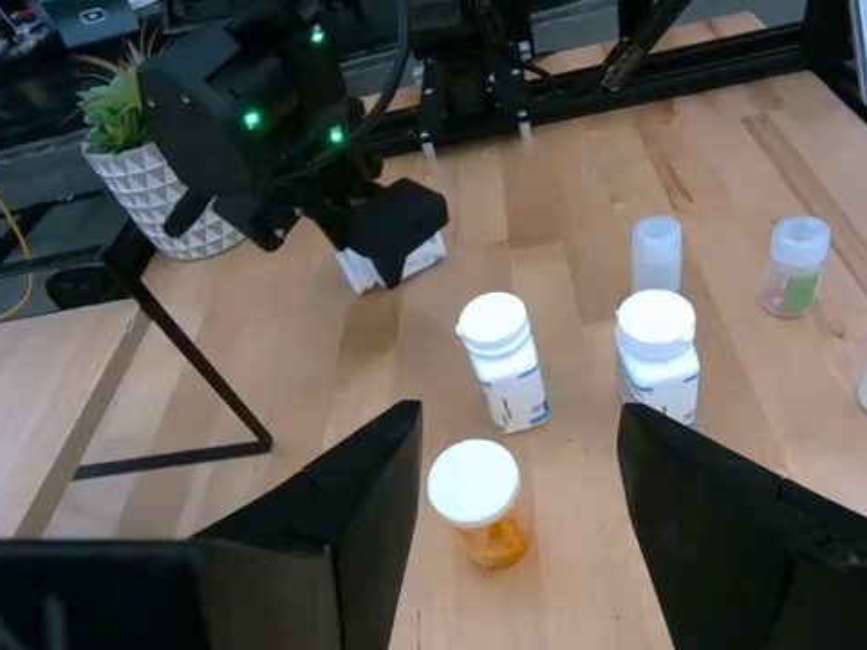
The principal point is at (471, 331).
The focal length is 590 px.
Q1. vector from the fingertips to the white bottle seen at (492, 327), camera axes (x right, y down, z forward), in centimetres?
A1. [0.2, -2.1, 21.8]

